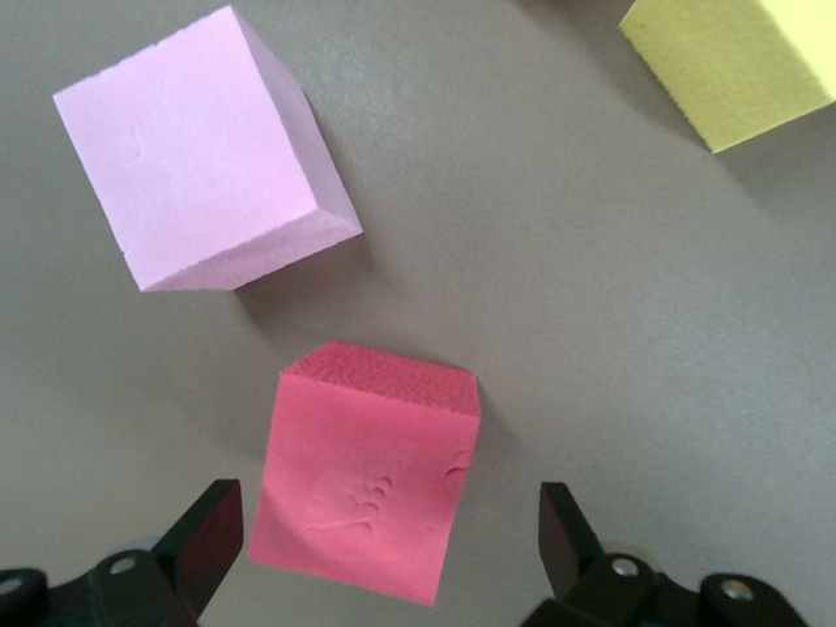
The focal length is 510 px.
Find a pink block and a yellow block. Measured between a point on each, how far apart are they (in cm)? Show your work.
Pink block: pixel (372, 438), depth ≈ 14.8 cm
Yellow block: pixel (745, 65), depth ≈ 15.0 cm
Gap in the image plane ≈ 15.7 cm
Depth gap = 15.0 - 14.8 = 0.2 cm
Total distance = √(gap in the image plane² + depth gap²) = √(15.7² + 0.2²) = 15.7 cm
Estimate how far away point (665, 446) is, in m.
0.202
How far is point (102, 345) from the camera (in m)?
0.213
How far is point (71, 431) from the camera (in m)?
0.217
